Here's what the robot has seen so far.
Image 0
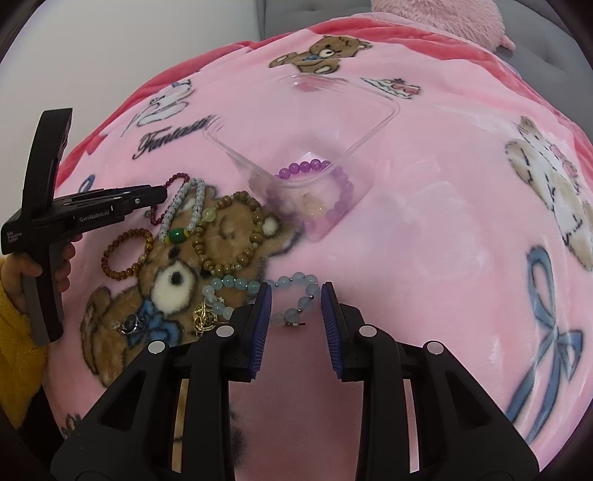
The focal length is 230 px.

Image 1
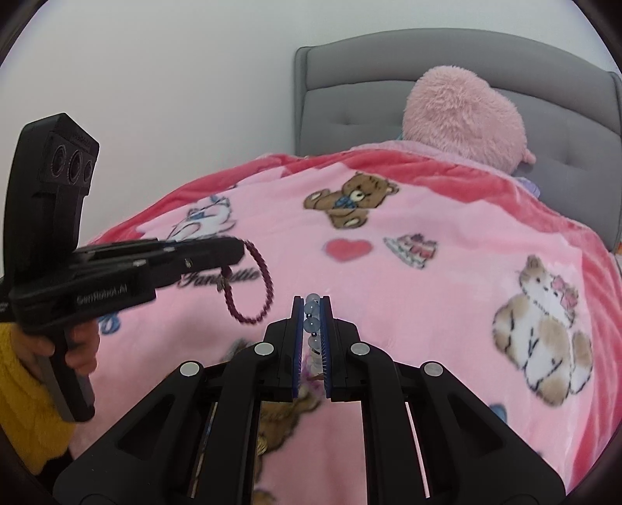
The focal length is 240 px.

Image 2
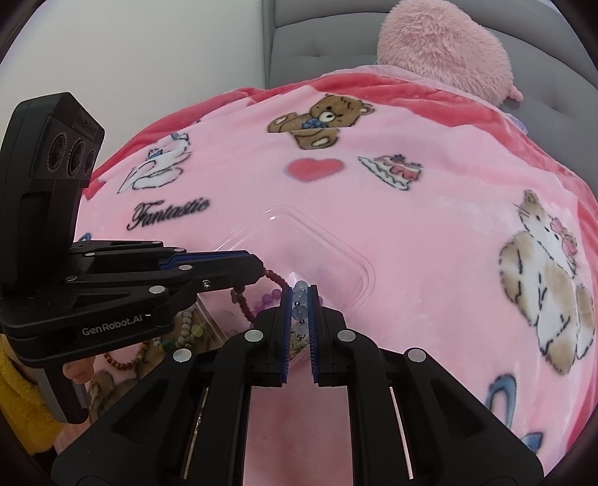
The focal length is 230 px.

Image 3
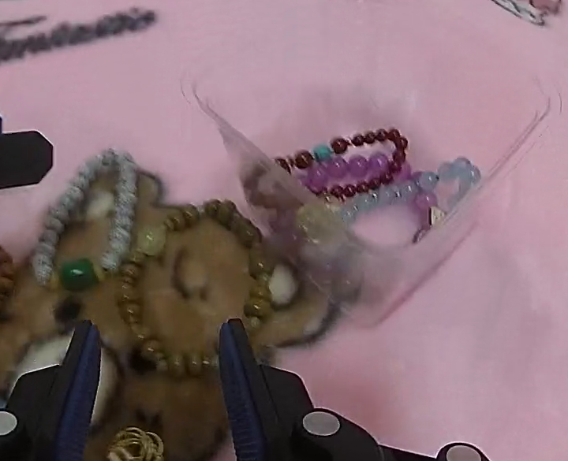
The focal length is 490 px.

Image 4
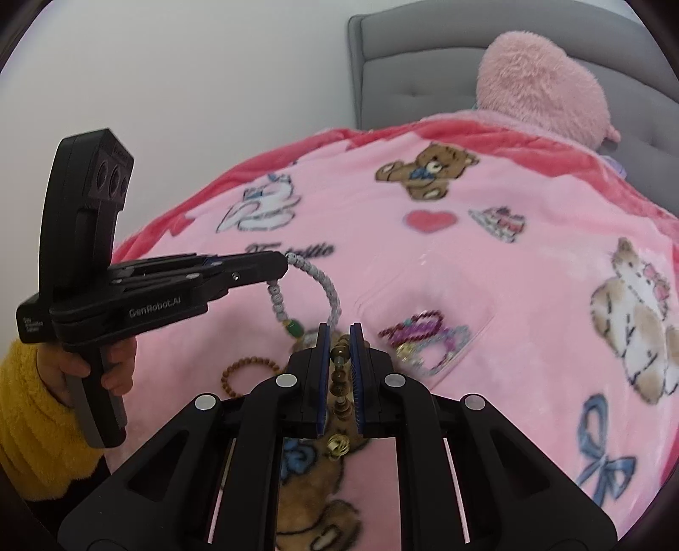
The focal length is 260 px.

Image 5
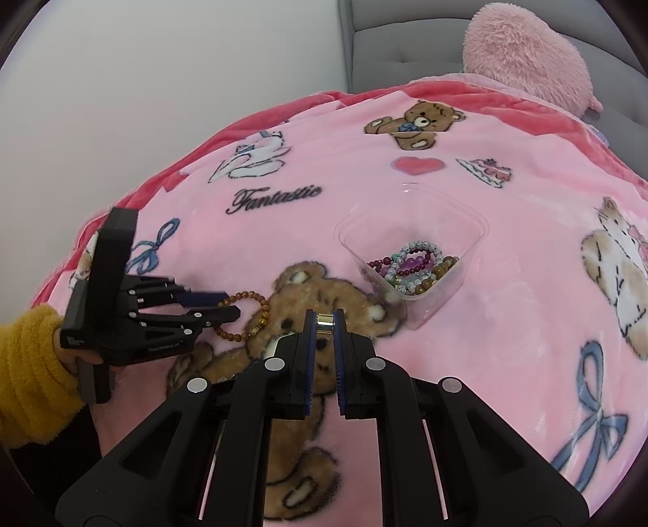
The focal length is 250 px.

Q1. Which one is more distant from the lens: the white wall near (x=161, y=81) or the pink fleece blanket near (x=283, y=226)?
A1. white wall

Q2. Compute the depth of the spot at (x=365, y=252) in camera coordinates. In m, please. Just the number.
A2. 0.261

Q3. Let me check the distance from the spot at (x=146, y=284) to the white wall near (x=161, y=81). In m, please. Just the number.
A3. 0.802

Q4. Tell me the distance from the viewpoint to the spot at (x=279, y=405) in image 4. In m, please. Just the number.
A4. 0.069

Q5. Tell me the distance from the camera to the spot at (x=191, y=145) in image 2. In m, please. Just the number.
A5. 0.446

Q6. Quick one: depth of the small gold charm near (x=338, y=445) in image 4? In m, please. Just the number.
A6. 0.183

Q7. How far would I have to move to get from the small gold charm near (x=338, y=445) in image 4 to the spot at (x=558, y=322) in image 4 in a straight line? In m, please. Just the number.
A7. 0.250

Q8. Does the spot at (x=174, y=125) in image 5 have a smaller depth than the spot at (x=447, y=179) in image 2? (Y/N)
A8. N.

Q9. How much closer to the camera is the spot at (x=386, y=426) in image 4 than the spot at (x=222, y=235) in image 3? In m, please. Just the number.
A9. 0.129

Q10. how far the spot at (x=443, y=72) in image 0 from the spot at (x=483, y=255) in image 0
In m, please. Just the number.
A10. 0.367

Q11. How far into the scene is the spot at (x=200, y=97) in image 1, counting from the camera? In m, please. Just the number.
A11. 0.762

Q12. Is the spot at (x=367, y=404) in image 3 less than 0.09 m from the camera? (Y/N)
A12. N.

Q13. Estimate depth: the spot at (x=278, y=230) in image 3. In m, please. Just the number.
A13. 0.192

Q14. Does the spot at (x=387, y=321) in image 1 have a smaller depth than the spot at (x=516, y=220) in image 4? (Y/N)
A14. Y.

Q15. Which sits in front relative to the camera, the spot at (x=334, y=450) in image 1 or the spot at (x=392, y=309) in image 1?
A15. spot at (x=334, y=450) in image 1

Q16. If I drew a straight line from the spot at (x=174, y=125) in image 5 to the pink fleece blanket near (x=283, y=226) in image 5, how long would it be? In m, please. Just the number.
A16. 0.716

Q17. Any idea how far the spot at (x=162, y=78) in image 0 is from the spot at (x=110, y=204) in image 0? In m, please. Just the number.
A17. 0.648

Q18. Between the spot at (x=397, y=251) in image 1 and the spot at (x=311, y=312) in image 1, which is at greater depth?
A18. spot at (x=397, y=251) in image 1

